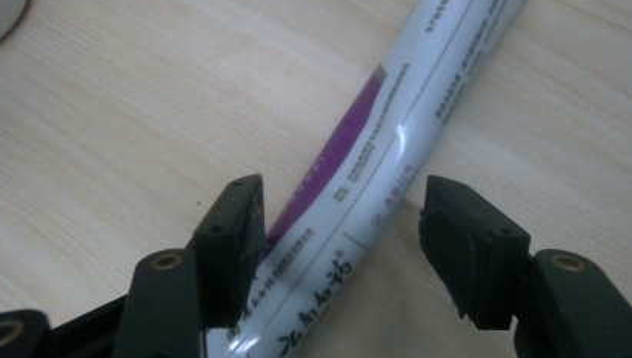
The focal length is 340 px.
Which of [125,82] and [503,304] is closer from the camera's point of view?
[503,304]

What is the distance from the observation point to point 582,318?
2.06 inches

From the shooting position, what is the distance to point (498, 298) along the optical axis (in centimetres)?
7.0

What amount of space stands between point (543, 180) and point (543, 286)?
78mm

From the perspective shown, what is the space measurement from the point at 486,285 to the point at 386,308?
0.204ft

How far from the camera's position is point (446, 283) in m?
0.083

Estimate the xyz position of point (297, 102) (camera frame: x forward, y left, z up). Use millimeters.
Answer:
(141, 8, 33)

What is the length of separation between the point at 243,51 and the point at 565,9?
5.23 inches

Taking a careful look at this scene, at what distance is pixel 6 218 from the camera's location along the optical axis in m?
0.152

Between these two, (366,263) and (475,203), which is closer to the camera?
(475,203)

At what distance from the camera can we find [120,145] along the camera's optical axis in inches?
5.89

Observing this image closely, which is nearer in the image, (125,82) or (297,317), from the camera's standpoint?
(297,317)

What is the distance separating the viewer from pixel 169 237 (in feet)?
0.460

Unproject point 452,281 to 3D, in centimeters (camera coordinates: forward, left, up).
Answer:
(8.0, -3.3, -2.5)

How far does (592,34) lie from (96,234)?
0.220 meters

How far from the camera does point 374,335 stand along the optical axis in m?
0.124

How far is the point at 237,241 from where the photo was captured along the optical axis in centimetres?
7.0

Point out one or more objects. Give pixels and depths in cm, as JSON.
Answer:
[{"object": "toothpaste tube", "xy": [372, 160], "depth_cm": 11.1}]
